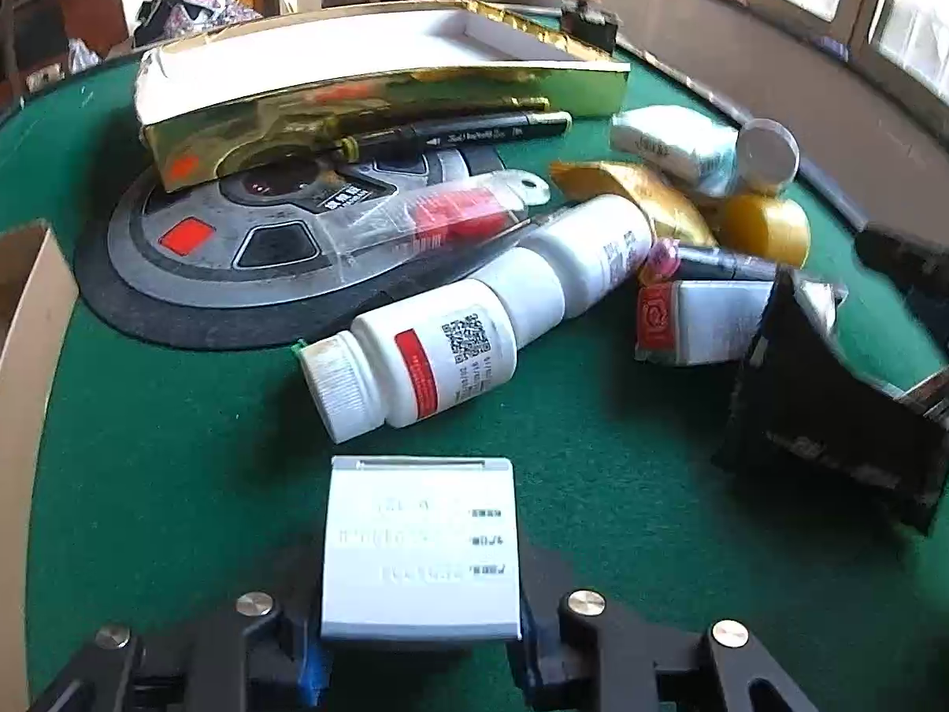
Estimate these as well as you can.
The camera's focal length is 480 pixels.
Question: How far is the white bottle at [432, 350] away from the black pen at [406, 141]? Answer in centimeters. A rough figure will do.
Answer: ~15 centimeters

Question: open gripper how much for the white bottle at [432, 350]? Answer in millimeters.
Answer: ~31 millimeters

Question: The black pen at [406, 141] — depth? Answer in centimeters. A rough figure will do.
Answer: ~23 centimeters

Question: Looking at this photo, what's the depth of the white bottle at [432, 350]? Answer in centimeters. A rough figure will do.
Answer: ~13 centimeters

